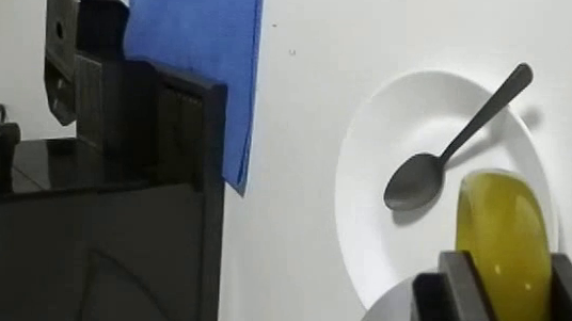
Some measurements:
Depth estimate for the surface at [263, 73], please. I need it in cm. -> Close to 61.7 cm.
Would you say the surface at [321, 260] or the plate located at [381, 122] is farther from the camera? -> The surface at [321, 260] is further.
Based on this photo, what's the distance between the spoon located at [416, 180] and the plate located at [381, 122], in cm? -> Close to 5.1 cm.
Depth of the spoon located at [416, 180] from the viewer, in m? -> Approximately 0.454 m.
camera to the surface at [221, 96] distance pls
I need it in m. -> Estimated at 0.661 m.
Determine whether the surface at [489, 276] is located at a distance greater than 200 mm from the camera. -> Nope
